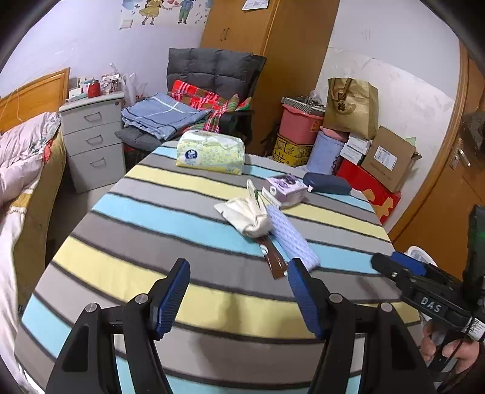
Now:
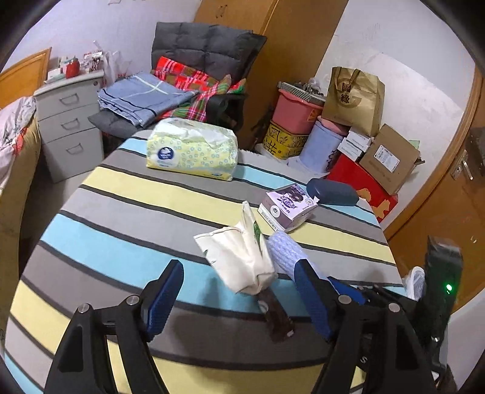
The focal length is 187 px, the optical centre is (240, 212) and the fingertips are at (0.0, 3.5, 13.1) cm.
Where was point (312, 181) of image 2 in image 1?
[307, 174]
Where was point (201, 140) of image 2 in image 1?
[217, 144]
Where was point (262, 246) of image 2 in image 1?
[260, 204]
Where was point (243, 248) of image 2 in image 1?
[249, 210]
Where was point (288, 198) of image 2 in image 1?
[283, 182]
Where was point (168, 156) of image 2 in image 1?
[193, 156]
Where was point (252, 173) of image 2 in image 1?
[258, 170]
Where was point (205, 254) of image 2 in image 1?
[221, 214]
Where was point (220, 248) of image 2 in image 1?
[232, 210]
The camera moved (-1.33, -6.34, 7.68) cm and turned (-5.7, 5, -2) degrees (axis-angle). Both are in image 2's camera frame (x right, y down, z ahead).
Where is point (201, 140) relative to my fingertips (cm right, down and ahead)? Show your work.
Match in image 1: (217, 144)
Lens distortion: small
Without the rotation = (217, 144) rotated by (5.7, -5, 2) degrees = (202, 120)
Shift in y = 120 - 140 = -20 px
Pixels from centre = 120 - 212 = -92 px
Depth = (focal length × move down - pixels from centre × move ahead) / shift = (187 × (-6.34) - (-92) × 7.68) / (-20) = (-1185.58 - (-706.56)) / (-20) = -479.02 / (-20) = 24.0 cm
Right of the camera ≈ -5.4 cm
Down from the camera ≈ -10.0 cm
Offset = (right, down, depth) - fingertips = (-5.4, -10.0, 24.0) - (0.0, 3.5, 13.1) = (-5.4, -13.5, 10.9) cm
Between the fingers? no
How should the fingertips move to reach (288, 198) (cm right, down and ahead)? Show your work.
Match in image 1: (283, 182)
Lens distortion: small
Without the rotation = (283, 182) rotated by (5.7, -5, 2) degrees = (268, 164)
Shift in y = 164 - 198 = -34 px
Pixels from centre = 164 - 212 = -48 px
Depth = (focal length × move down - pixels from centre × move ahead) / shift = (187 × (-6.34) - (-48) × 7.68) / (-34) = (-1185.58 - (-368.64)) / (-34) = -816.94 / (-34) = 24.0 cm
Right of the camera = (x - centre x) × depth / focal length = (288 - 240) × 24.0 / 187 = 6.2 cm
Down from the camera = (y - centre y) × depth / focal length = (198 - 212) × 24.0 / 187 = -1.8 cm
Offset = (right, down, depth) - fingertips = (6.2, -1.8, 24.0) - (0.0, 3.5, 13.1) = (6.2, -5.3, 10.9) cm
Between the fingers? no
